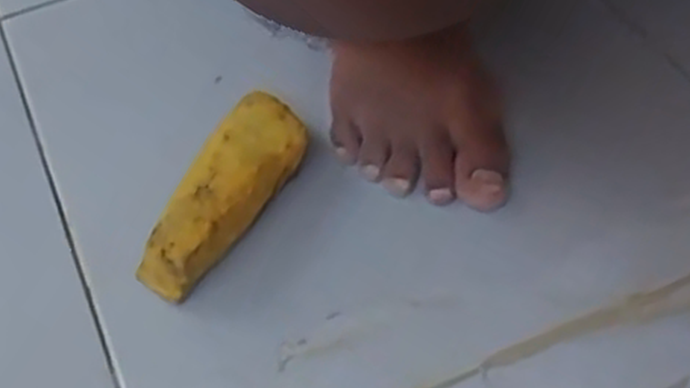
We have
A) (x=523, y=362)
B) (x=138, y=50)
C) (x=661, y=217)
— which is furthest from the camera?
(x=138, y=50)

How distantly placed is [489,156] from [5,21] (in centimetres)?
36.9

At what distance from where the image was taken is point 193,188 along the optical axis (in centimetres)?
51.3

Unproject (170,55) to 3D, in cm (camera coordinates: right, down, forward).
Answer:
(-12.1, -9.6, 64.6)

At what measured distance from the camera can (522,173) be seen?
1.839 feet

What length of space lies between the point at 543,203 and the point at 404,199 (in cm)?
7.9

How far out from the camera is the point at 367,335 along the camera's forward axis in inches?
19.96

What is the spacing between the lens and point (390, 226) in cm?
55.0

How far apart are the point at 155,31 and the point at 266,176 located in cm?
19.5

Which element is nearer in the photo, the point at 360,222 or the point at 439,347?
the point at 439,347

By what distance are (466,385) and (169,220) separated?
0.176 m

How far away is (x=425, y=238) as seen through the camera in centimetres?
54.4

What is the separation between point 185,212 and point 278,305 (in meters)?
0.071

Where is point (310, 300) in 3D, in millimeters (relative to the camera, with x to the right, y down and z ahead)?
(-19, 58, 520)

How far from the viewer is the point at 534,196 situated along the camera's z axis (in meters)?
0.552

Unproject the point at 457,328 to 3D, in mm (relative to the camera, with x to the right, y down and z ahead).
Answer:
(58, 70, 508)

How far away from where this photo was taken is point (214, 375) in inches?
19.45

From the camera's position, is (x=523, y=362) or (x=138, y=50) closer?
(x=523, y=362)

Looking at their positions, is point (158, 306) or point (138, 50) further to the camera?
point (138, 50)

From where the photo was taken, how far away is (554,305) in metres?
0.513

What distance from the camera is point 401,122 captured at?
1.878 ft

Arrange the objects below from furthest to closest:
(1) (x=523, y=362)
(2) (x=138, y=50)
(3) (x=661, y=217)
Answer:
(2) (x=138, y=50)
(3) (x=661, y=217)
(1) (x=523, y=362)

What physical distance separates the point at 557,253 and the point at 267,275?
15.9cm
